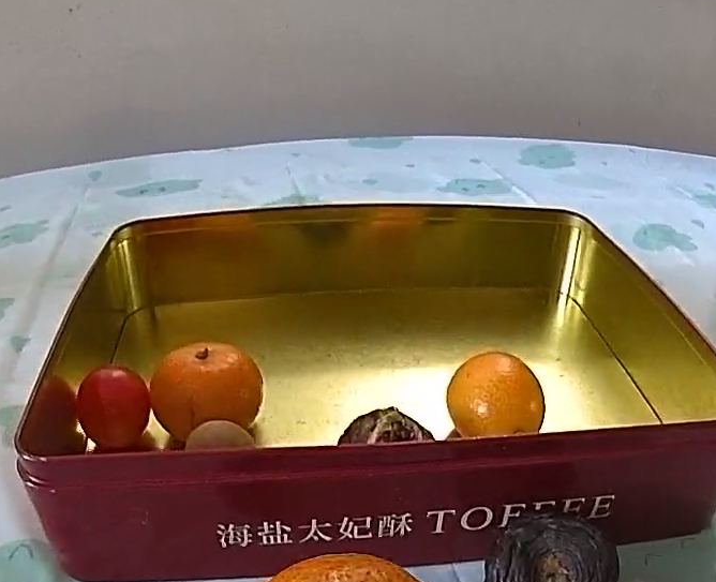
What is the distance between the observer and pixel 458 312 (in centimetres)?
33.3

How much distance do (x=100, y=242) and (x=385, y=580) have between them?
37.5cm

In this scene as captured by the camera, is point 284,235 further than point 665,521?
Yes

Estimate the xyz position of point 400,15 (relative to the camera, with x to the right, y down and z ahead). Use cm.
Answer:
(4.6, -30.8, 68.6)

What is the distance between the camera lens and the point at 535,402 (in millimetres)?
230

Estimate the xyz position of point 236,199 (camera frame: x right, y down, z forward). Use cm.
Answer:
(-8.9, -6.9, 48.2)

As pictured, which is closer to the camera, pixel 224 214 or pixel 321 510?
pixel 321 510

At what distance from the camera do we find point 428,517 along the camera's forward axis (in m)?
0.182

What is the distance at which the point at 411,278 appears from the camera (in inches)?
13.72

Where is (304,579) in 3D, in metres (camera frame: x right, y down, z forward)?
(-0.009, 0.048, 0.103)

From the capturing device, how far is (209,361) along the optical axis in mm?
236

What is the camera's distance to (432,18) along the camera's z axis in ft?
2.271

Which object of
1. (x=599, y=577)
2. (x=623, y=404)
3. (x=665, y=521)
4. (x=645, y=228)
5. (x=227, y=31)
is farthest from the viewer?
(x=227, y=31)

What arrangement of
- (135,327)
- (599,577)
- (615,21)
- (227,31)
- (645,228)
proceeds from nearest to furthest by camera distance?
(599,577)
(135,327)
(645,228)
(227,31)
(615,21)

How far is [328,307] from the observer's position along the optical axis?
0.336 meters

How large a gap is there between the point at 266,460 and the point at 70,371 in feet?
0.334

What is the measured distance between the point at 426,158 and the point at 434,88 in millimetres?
186

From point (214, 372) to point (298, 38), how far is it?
54.2 centimetres

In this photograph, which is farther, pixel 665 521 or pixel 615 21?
pixel 615 21

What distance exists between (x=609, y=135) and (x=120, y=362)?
694 millimetres

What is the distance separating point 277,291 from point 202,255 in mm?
44

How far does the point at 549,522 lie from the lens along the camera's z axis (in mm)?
174

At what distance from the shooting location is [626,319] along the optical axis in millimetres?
290
